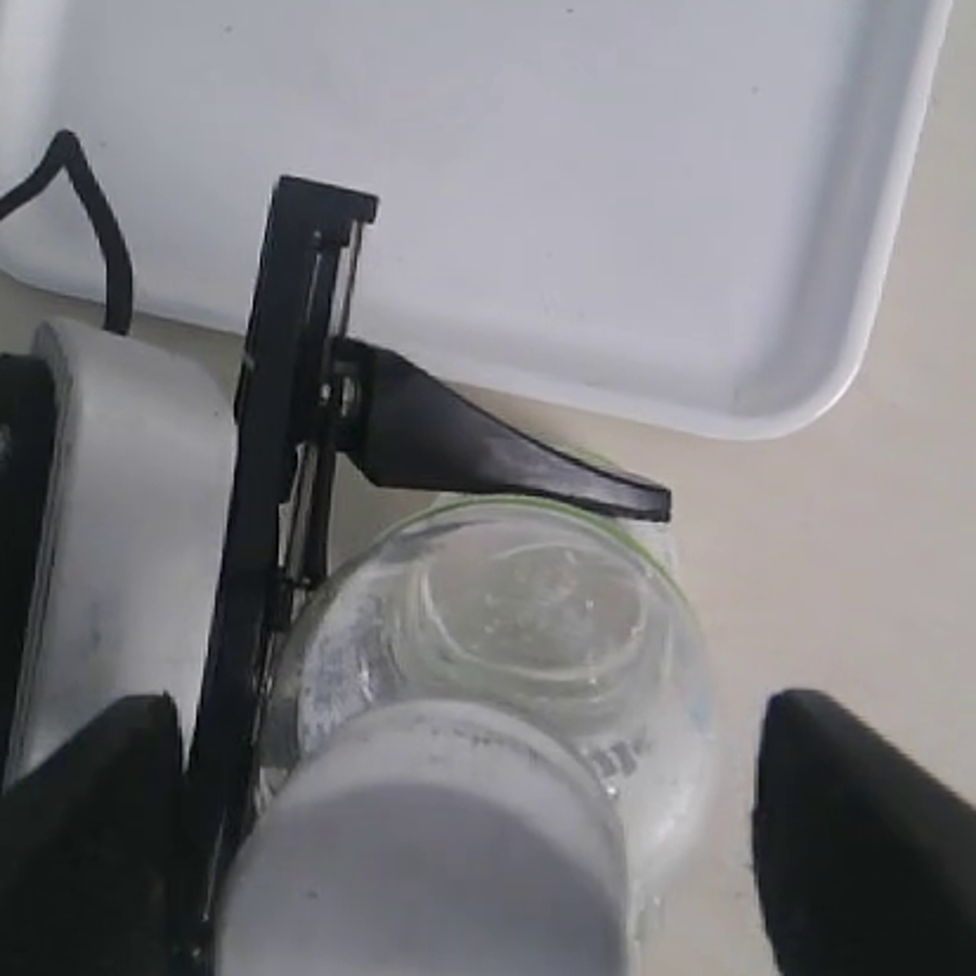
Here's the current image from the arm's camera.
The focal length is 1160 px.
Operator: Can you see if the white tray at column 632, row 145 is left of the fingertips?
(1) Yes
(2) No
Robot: (2)
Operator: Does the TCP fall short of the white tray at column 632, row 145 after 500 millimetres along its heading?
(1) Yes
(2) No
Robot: (2)
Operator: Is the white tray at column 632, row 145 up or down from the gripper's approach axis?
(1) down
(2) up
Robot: (2)
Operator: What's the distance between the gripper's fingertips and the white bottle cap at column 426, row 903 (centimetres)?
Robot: 1.5 centimetres
